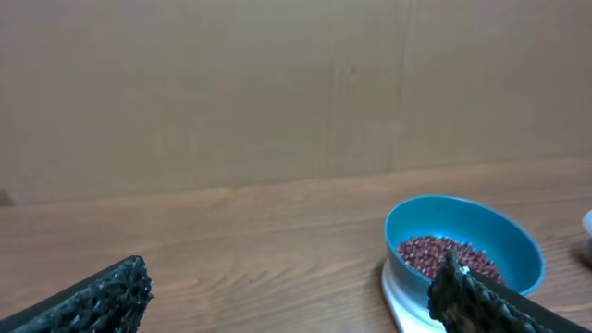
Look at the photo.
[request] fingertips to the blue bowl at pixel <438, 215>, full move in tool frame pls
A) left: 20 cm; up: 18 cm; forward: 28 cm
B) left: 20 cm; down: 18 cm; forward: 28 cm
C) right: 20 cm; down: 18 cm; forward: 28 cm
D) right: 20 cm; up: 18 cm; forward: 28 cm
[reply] C) right: 20 cm; down: 18 cm; forward: 28 cm
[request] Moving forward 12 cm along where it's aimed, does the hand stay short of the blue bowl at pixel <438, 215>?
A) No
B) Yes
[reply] B) Yes
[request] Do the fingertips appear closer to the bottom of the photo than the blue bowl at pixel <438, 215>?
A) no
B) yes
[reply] B) yes
